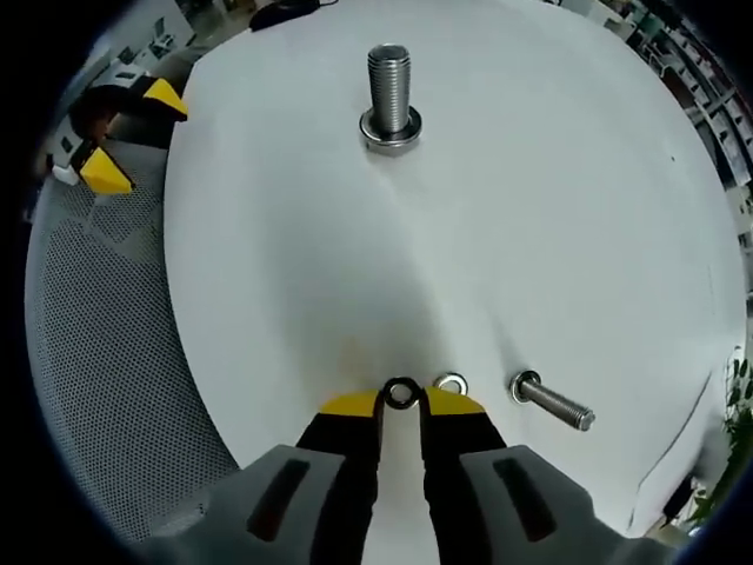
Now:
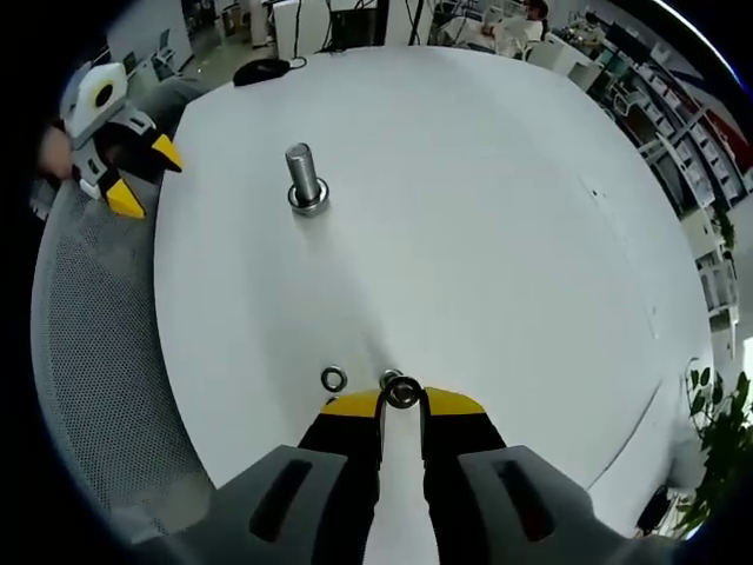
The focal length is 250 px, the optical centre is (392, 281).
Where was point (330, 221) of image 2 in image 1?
[421, 163]
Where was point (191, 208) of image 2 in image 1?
[207, 166]
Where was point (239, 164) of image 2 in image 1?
[270, 102]
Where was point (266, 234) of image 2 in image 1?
[325, 185]
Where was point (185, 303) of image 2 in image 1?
[208, 296]
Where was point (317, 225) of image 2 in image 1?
[401, 167]
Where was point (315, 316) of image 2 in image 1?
[419, 303]
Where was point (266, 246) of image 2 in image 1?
[327, 202]
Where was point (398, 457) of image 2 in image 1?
hidden
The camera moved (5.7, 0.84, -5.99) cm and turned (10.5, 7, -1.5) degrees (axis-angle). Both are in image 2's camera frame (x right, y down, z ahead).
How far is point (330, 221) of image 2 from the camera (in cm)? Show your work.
In image 1: (421, 163)
Lens distortion: too large to triangulate
Estimated depth ≈ 21.1 cm
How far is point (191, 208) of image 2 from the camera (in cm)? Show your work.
In image 1: (207, 166)
Lens distortion: too large to triangulate
Estimated depth ≈ 20.1 cm
